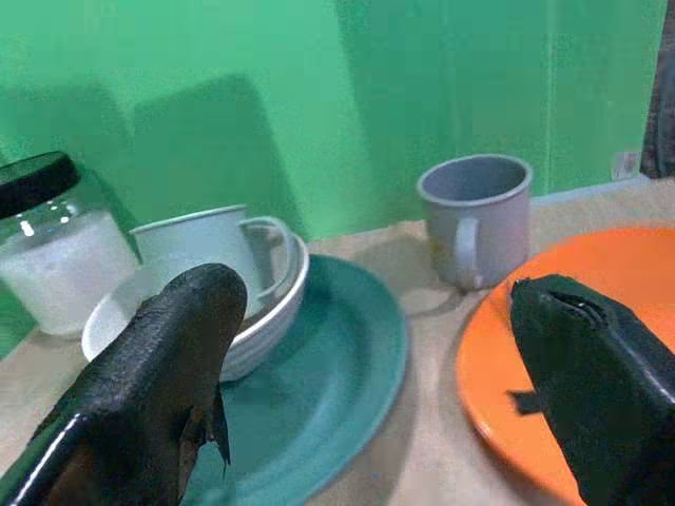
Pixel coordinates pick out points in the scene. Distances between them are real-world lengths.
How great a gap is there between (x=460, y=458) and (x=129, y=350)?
220mm

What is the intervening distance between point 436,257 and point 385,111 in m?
0.146

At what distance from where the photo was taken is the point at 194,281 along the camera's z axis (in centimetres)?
8.4

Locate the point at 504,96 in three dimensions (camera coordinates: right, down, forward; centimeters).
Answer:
(14.5, -13.8, 38.0)

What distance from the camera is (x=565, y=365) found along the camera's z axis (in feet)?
0.263

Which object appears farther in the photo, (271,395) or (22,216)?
(22,216)

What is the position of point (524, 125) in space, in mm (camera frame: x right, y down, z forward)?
(168, -116, 393)

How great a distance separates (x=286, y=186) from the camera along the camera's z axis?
439 millimetres

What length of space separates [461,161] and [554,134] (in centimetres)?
10.7

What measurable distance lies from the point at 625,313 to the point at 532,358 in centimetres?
2.4

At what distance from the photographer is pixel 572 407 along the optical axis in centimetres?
7.9

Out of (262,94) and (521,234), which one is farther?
(262,94)

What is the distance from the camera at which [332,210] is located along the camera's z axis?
0.450 metres

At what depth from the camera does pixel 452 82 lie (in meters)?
0.377

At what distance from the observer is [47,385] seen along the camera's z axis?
0.364 meters

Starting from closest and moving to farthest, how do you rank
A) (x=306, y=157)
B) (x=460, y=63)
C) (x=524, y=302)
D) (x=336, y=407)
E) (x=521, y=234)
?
1. (x=524, y=302)
2. (x=336, y=407)
3. (x=521, y=234)
4. (x=460, y=63)
5. (x=306, y=157)

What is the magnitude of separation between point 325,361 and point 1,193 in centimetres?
28.8

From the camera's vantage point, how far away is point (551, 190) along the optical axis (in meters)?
0.424

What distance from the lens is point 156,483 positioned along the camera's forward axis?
0.065 meters

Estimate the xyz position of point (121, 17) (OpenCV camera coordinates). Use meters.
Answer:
(-0.186, -0.200, 0.364)

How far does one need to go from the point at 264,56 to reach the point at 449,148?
188 millimetres

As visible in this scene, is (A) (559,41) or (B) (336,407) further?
(A) (559,41)

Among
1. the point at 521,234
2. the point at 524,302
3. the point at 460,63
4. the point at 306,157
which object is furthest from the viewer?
the point at 306,157
